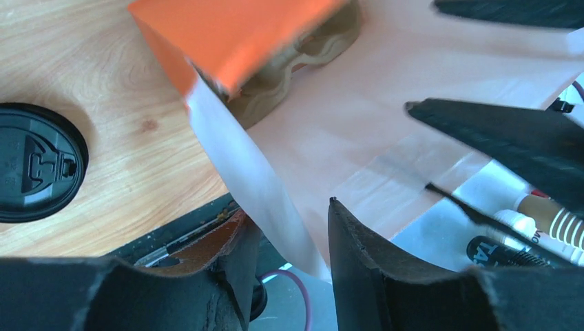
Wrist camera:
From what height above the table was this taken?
About 35.1 centimetres

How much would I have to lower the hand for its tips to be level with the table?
About 23.1 centimetres

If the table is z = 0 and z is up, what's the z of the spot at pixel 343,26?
About 6.4 centimetres

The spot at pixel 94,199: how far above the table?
About 0.0 centimetres

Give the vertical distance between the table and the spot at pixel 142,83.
About 0.0 centimetres

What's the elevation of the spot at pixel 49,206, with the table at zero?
About 5.0 centimetres

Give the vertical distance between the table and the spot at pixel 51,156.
About 4.5 centimetres

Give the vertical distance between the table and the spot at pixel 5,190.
About 4.7 centimetres

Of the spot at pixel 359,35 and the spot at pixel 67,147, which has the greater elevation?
The spot at pixel 359,35

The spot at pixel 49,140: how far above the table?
About 4.1 centimetres

